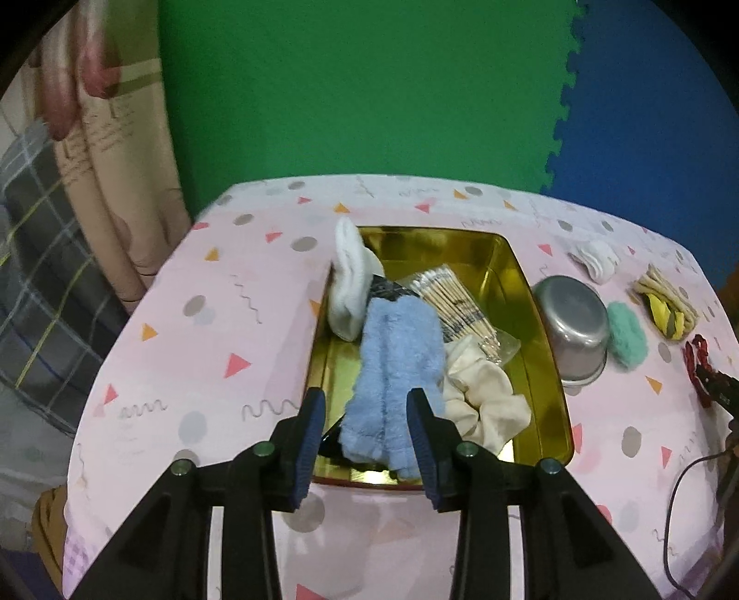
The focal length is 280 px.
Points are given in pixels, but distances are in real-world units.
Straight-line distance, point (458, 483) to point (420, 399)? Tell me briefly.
Close to 4.3 cm.
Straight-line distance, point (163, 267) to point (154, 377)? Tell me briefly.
Close to 19.5 cm.
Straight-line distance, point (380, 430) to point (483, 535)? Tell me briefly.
Close to 11.1 cm.
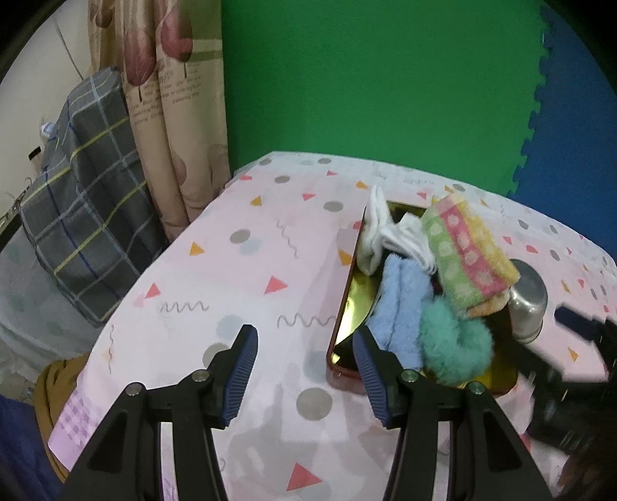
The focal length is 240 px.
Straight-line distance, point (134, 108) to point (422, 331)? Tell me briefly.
Close to 56.6 cm.
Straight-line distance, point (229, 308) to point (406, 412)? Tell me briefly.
Close to 22.8 cm.
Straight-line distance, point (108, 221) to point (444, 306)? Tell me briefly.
Close to 72.3 cm.
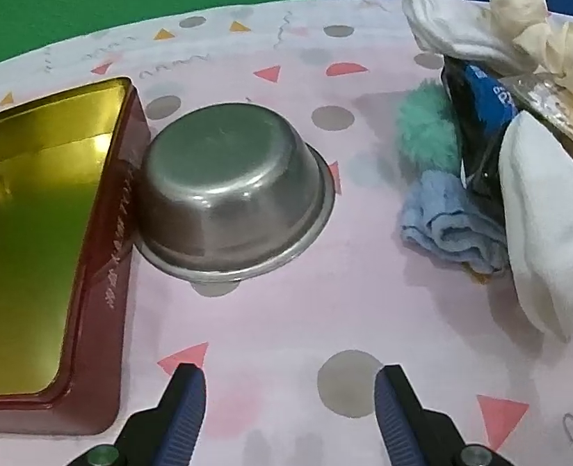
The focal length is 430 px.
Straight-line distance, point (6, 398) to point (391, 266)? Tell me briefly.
Close to 19.8 cm.
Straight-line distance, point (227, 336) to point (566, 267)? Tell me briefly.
Close to 15.9 cm.
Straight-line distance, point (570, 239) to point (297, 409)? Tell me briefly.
Close to 13.9 cm.
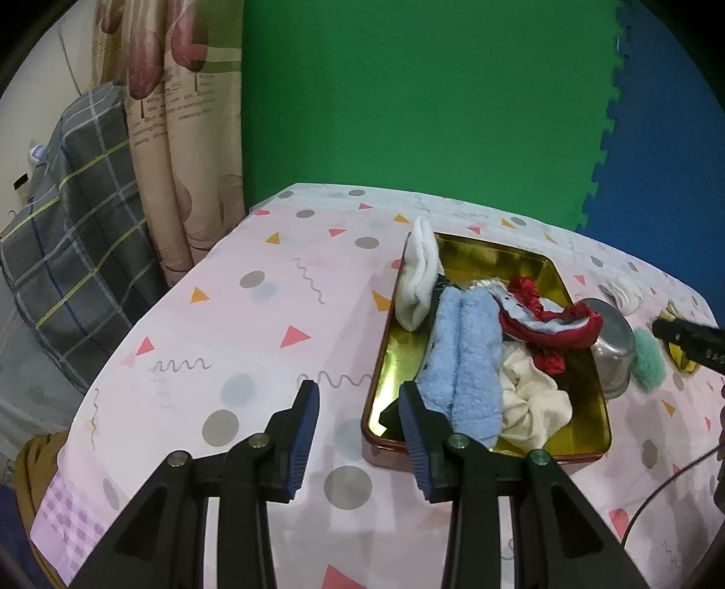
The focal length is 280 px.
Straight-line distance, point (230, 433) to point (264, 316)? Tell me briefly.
Close to 12.5 cm.
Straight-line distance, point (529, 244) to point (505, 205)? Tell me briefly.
Close to 13.5 cm.
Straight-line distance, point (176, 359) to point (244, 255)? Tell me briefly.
Close to 17.7 cm.
